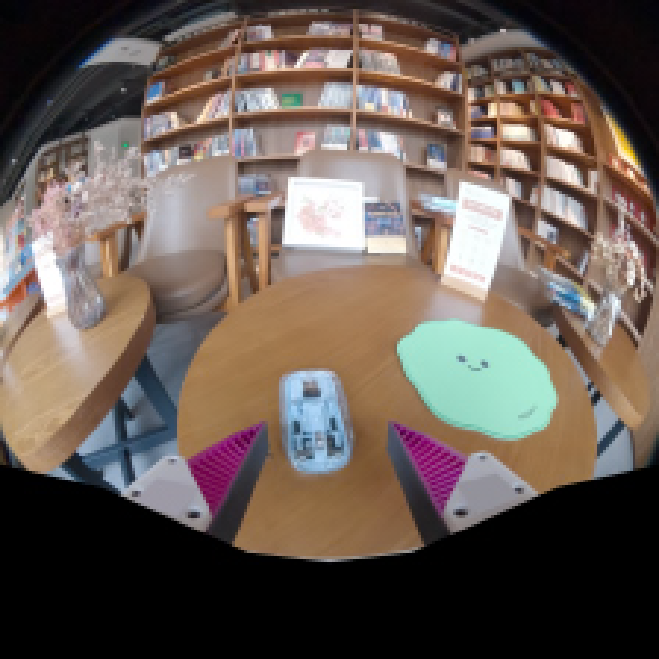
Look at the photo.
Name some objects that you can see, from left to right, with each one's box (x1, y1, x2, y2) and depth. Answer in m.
beige chair: [127, 156, 247, 324], 0.898 m
beige chair: [247, 150, 421, 282], 0.918 m
white framed picture: [282, 177, 365, 250], 0.899 m
book: [294, 132, 315, 153], 1.620 m
book: [365, 203, 406, 253], 0.909 m
green mouse pad: [397, 321, 559, 441], 0.284 m
book: [427, 144, 447, 171], 1.569 m
white sign stand: [441, 182, 512, 300], 0.390 m
beige chair: [444, 168, 565, 327], 0.849 m

